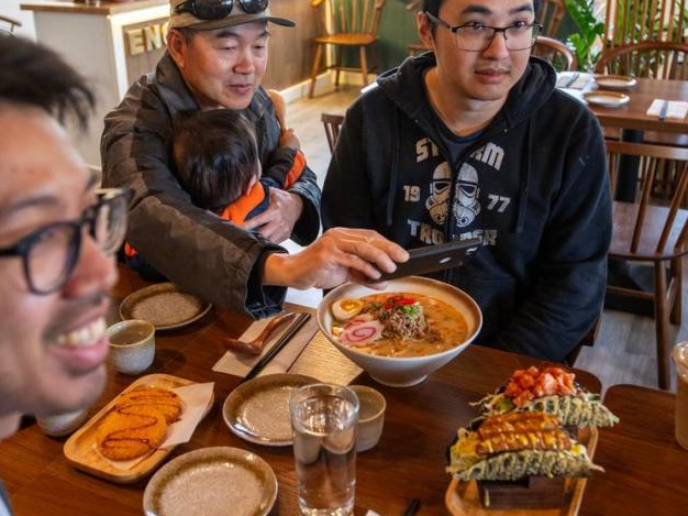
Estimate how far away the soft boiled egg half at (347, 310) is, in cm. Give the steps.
Edges: (332, 317), (362, 301)
True size parallel to the image plane: about 6.3 cm
Size in pixels = sqrt((362 - 332)^2 + (317 - 301)^2) = 34 px
Focal length: about 730 px
Distance = focal length * true size / size in pixels = 730 * 6.3 / 34 = 135.3 cm
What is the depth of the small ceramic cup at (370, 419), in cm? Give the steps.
Edges: (358, 384), (364, 452)
True size parallel to the image plane: about 10.1 cm
Size in pixels = sqrt((364 - 358)^2 + (452 - 384)^2) = 68 px
Distance = focal length * true size / size in pixels = 730 * 10.1 / 68 = 108.4 cm
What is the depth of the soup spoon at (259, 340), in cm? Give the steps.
Edges: (226, 347), (295, 314)
True size parallel to the image plane: about 14.0 cm
Size in pixels = sqrt((295 - 226)^2 + (347 - 314)^2) = 76 px
Distance = focal length * true size / size in pixels = 730 * 14.0 / 76 = 134.5 cm
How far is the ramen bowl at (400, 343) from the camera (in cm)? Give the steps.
Edges: (320, 330), (481, 310)
True size parallel to the image plane: about 27.4 cm
Size in pixels = sqrt((481 - 320)^2 + (330 - 310)^2) = 162 px
Distance = focal length * true size / size in pixels = 730 * 27.4 / 162 = 123.5 cm
